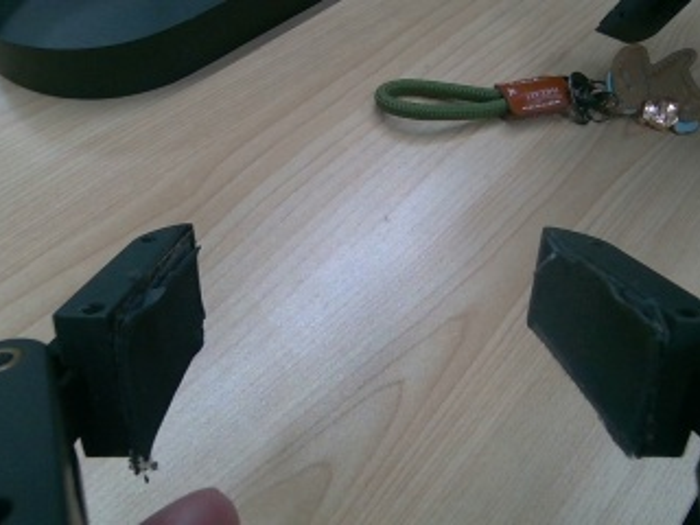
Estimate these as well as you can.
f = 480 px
If I'm looking through this camera, how far away is the surface at x=497, y=95?
The surface at x=497, y=95 sits about 24.4 cm away.
Under 40 cm from the camera, the surface at x=53, y=66?
Yep.
What's the depth of the surface at x=235, y=230 in this frame?
Its depth is about 20.4 cm.
Range to the surface at x=451, y=285?
It's about 19.9 cm away.
Please verify whether the lens is less than 30 cm from the surface at x=1, y=274.
Yep.
I'm trying to tell which is farther from the camera, the surface at x=672, y=158 or the surface at x=681, y=22.
The surface at x=681, y=22 sits farther back.
What's the distance between the surface at x=1, y=274 and the surface at x=672, y=158?
I'd say 31.6 cm.
Can you measure the surface at x=53, y=66 to the surface at x=451, y=285?
Estimated: 21.0 cm.
